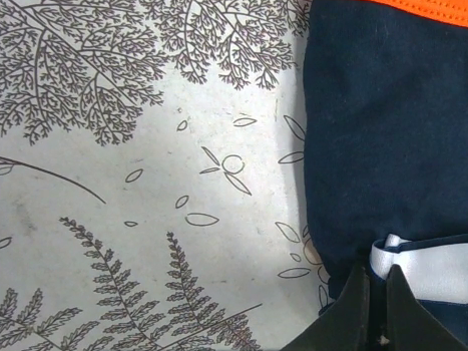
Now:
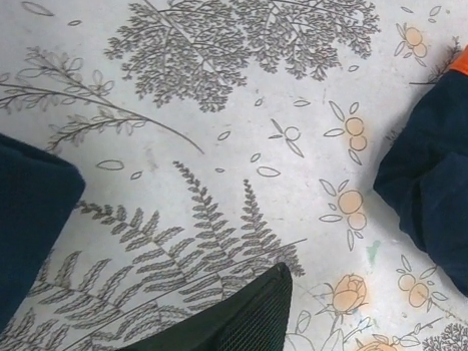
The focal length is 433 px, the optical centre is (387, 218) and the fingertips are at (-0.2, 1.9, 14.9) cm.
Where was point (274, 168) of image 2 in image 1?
[209, 214]
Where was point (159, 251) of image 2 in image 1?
[46, 344]
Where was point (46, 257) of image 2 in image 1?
out of view
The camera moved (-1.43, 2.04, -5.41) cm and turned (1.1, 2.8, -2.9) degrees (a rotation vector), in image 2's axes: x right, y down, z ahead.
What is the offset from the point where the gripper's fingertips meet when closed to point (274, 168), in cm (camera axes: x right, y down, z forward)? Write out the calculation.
Same point in image 1: (209, 214)
Lens distortion: small
With the camera's turn undone = (209, 214) rotated by (-1.1, -2.8, 2.9) degrees = (184, 213)
Shift in x = 184 - 274 = -90 px
Pixels from centre = 184 - 387 = -203 px
Depth = (focal length * move right - pixels from centre * move ahead) / shift = (433 * (-1.43) - (-203) * (-5.41)) / (-90) = (-619.19 - 1098.23) / (-90) = -1717.42 / (-90) = 19.1 cm
Right of the camera = (x - centre x) * depth / focal length = (274 - 387) * 19.1 / 433 = -5.0 cm
Down from the camera = (y - centre y) * depth / focal length = (168 - 218) * 19.1 / 433 = -2.2 cm
Offset = (right, down, depth) - fingertips = (-5.0, -2.2, 19.1) - (-0.2, 1.9, 14.9) = (-4.8, -4.1, 4.2) cm
Would the fingertips close on that exact spot? no
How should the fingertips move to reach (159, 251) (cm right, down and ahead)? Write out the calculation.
Same point in image 1: (46, 344)
Lens distortion: small
With the camera's turn undone = (46, 344) rotated by (-1.1, -2.8, 2.9) degrees = (2, 340)
Shift in x = 2 - 159 = -157 px
Pixels from centre = 2 - 387 = -385 px
Depth = (focal length * move right - pixels from centre * move ahead) / shift = (433 * (-1.43) - (-385) * (-5.41)) / (-157) = (-619.19 - 2082.85) / (-157) = -2702.04 / (-157) = 17.2 cm
Right of the camera = (x - centre x) * depth / focal length = (159 - 387) * 17.2 / 433 = -9.1 cm
Down from the camera = (y - centre y) * depth / focal length = (251 - 218) * 17.2 / 433 = 1.3 cm
Offset = (right, down, depth) - fingertips = (-9.1, 1.3, 17.2) - (-0.2, 1.9, 14.9) = (-8.9, -0.6, 2.3) cm
Would the fingertips close on that exact spot? no
